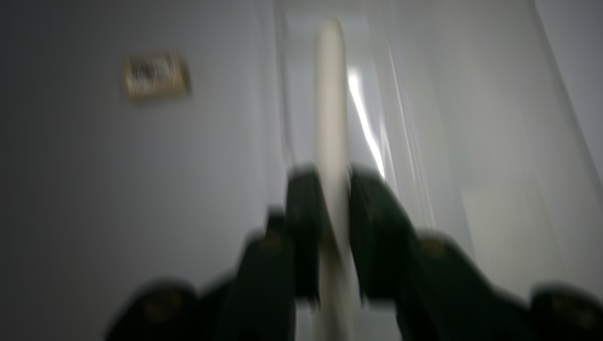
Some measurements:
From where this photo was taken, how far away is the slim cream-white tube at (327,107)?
About 10.6 centimetres.
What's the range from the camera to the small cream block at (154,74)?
About 17.7 centimetres.
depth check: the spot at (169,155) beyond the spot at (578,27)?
No.
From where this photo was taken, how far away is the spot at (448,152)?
About 19.8 centimetres.
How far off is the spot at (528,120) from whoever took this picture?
About 21.2 centimetres.
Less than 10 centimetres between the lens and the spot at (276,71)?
No.
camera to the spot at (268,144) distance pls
About 18.6 centimetres.
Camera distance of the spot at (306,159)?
About 18.6 centimetres.
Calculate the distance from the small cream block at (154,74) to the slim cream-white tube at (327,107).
About 12.2 centimetres.
